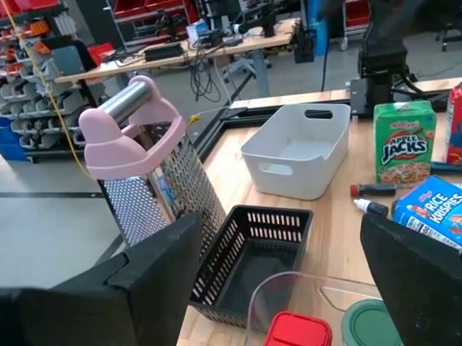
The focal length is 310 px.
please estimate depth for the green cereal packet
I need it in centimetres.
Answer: Close to 41.5 cm.
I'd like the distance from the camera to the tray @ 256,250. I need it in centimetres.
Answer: Roughly 42.9 cm from the viewpoint.
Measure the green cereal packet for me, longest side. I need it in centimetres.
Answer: Roughly 12.0 cm at its longest.
